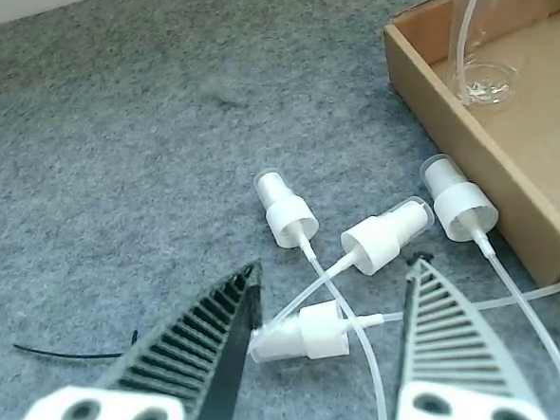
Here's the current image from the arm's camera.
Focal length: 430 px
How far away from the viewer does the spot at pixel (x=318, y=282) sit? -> 200 mm
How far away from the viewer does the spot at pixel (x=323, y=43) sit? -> 302 mm
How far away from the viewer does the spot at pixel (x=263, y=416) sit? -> 184 mm
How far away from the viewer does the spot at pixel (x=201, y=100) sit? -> 300 mm
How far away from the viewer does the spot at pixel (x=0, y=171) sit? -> 312 mm
